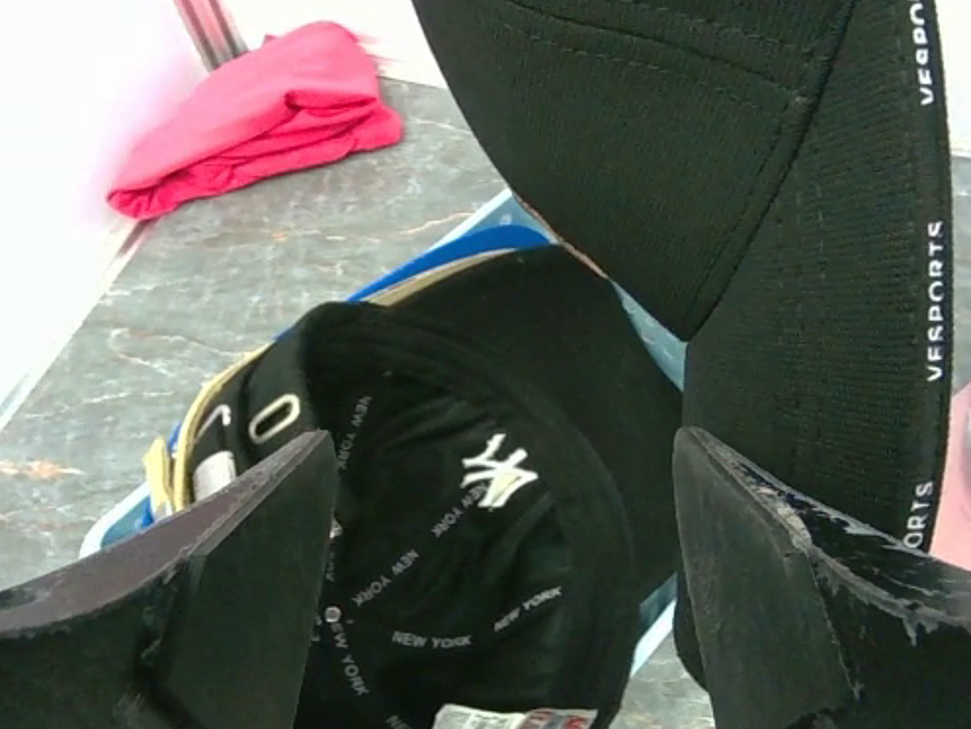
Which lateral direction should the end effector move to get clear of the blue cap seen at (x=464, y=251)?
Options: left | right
right

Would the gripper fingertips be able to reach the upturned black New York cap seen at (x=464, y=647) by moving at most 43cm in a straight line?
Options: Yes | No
Yes

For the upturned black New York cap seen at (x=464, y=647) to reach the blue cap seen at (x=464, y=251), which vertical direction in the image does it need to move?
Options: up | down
up

